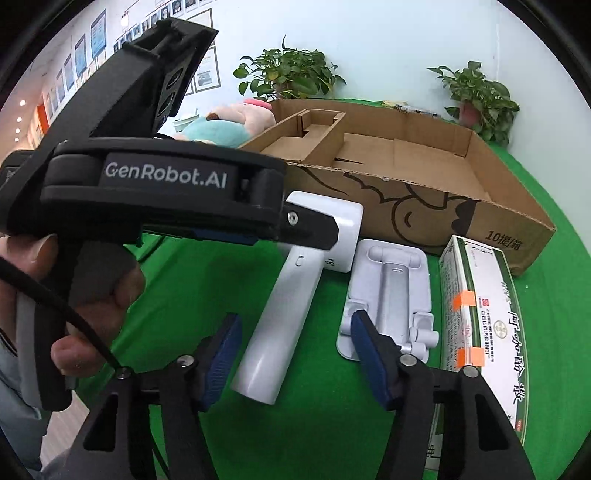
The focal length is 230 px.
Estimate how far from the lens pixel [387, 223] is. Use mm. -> 166 mm
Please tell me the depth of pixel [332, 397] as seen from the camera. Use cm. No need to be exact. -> 11 cm
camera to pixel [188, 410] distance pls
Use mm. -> 58 mm
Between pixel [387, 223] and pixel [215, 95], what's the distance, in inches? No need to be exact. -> 73 in
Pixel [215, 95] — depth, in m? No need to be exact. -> 1.39 m
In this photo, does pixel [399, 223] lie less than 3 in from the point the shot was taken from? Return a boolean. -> false
